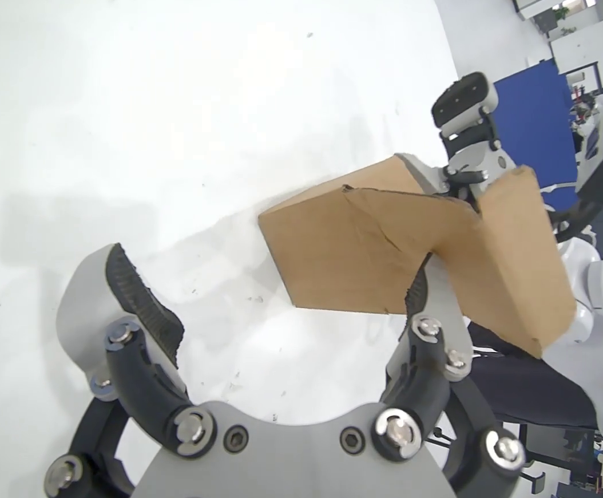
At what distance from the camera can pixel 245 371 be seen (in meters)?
0.193

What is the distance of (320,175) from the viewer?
26.1 cm

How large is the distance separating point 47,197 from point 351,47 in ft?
1.099

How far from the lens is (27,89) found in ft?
0.408

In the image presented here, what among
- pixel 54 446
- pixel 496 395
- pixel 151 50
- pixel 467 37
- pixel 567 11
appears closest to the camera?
pixel 54 446

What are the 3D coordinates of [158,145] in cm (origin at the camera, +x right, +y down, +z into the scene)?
(-9.0, -6.5, 16.7)

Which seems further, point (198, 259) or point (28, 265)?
point (198, 259)

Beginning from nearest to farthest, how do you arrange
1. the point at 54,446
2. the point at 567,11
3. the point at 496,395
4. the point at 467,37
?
the point at 54,446
the point at 496,395
the point at 467,37
the point at 567,11

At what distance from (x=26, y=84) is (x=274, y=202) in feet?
0.527

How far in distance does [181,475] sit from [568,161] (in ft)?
4.944

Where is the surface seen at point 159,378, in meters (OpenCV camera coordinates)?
(-0.038, 0.034, 0.070)

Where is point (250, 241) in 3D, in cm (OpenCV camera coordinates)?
(-3.8, -0.5, 20.5)

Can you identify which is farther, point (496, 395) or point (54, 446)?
point (496, 395)

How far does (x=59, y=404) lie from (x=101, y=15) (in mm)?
218

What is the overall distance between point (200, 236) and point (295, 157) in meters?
0.114

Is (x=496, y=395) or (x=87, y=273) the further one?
(x=496, y=395)

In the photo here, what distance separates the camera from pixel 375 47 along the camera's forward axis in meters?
0.346

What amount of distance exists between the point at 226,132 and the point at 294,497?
20.7 centimetres

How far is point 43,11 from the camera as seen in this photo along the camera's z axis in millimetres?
129

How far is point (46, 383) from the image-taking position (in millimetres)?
122

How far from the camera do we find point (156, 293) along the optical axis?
15.8 cm

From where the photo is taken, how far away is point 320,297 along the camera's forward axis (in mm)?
201

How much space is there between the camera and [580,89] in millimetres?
2311
